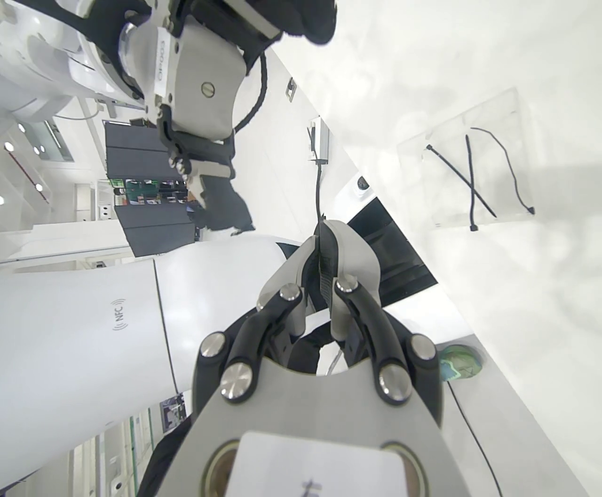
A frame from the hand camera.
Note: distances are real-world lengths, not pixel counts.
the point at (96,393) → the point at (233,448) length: 32 centimetres
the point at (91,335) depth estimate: 24 centimetres
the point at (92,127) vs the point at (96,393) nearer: the point at (96,393)
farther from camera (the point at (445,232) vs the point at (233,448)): the point at (445,232)
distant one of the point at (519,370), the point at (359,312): the point at (519,370)
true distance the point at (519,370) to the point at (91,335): 44 centimetres
